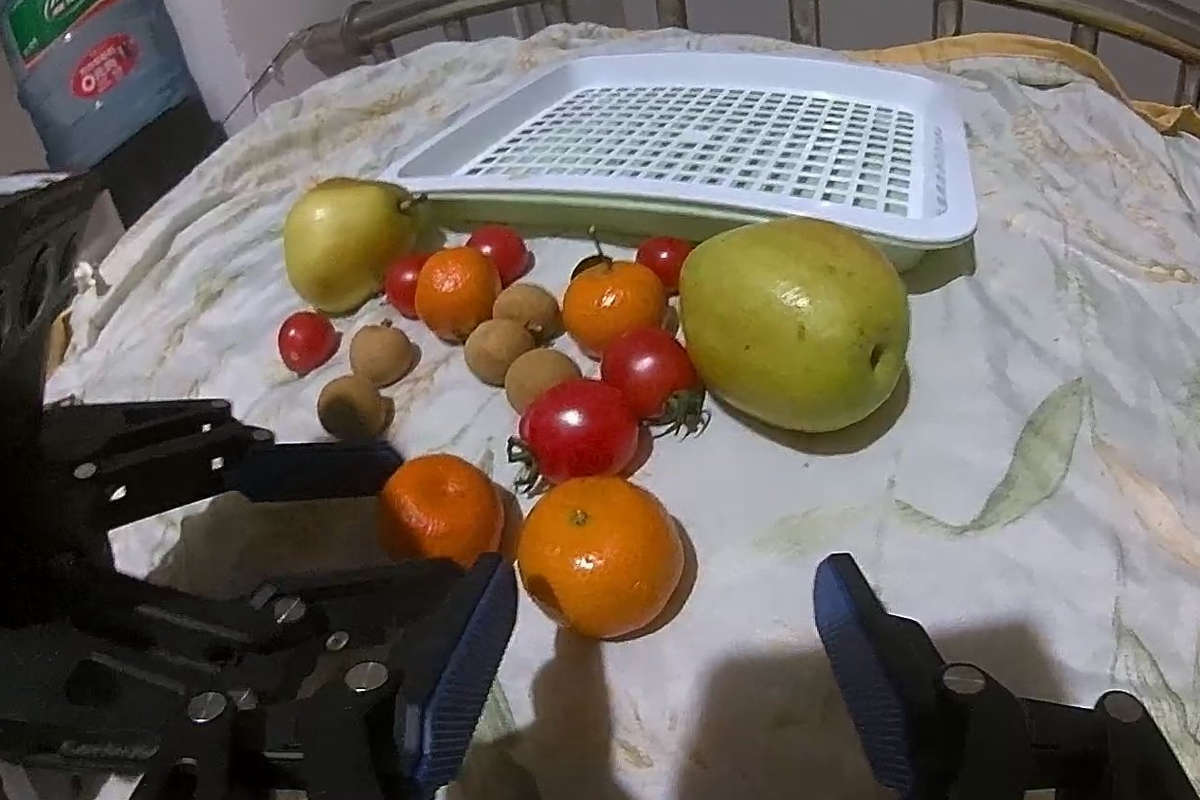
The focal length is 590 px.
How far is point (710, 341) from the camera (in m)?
0.16
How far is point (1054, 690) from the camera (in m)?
0.11
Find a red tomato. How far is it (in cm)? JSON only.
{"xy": [576, 427], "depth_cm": 16.6}
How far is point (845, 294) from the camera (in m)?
0.14
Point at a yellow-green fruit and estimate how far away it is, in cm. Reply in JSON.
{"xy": [792, 311], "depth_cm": 14.4}
